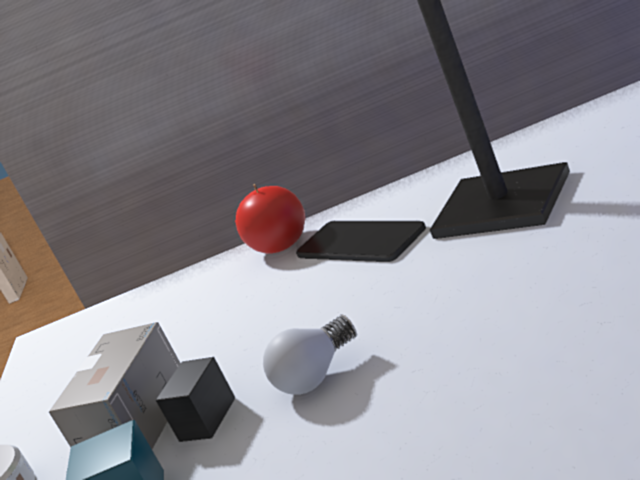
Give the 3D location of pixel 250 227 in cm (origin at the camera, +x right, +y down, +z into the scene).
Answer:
(-7.9, -1.4, 116.7)

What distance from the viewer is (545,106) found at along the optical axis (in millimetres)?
1566

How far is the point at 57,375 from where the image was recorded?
1148 millimetres

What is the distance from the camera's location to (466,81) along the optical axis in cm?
101.8

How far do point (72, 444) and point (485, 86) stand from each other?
882mm

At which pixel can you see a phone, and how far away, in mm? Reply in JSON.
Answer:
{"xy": [361, 240], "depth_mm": 1126}

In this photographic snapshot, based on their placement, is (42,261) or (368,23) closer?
(368,23)

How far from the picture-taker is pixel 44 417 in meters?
1.07

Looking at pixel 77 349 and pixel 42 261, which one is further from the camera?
pixel 42 261

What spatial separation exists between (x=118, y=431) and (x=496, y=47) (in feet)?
2.98

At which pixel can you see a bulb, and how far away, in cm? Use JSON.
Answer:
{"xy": [305, 355], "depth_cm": 88.4}

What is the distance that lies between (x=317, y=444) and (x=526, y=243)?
0.994 ft

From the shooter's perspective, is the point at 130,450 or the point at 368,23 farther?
the point at 368,23

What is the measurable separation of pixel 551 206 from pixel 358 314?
0.22 m

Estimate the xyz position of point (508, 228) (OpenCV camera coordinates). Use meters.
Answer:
(0.189, -0.012, 1.031)

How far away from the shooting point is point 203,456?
891 millimetres

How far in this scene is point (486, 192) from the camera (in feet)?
3.58

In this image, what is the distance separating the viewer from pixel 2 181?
5615mm

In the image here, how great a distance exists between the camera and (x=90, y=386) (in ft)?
3.03
